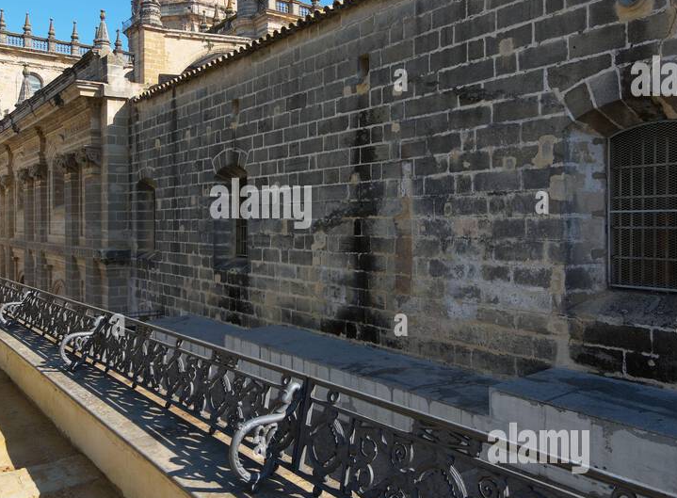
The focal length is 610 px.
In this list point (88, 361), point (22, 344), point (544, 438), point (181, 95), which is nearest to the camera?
point (544, 438)

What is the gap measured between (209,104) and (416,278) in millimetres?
6272

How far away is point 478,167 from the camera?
6.85m

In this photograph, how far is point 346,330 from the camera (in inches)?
339

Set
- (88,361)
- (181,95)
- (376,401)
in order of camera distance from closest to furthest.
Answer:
(376,401) < (88,361) < (181,95)

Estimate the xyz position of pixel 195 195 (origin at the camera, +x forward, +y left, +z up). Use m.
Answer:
(12.12, 2.94, 1.10)

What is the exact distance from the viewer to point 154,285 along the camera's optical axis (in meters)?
13.8

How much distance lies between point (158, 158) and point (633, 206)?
10277 mm

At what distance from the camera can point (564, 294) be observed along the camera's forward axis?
6146 mm

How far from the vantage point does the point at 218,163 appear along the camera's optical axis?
11.3 m

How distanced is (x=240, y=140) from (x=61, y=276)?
9.51 meters

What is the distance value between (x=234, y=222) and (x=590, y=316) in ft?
23.4

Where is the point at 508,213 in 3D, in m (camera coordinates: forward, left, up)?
(6.57, -1.72, 0.37)

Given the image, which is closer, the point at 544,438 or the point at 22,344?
the point at 544,438

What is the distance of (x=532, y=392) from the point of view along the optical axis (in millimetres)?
5252

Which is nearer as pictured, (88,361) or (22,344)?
(88,361)

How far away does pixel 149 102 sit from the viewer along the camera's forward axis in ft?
45.8

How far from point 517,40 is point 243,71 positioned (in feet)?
18.4

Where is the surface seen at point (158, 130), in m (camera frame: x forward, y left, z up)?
(13.50, 4.14, 2.72)

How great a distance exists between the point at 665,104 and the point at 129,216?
39.4 ft

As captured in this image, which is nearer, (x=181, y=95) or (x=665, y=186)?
(x=665, y=186)

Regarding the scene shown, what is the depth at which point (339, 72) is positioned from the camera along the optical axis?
881 cm

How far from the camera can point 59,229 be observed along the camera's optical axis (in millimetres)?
17469
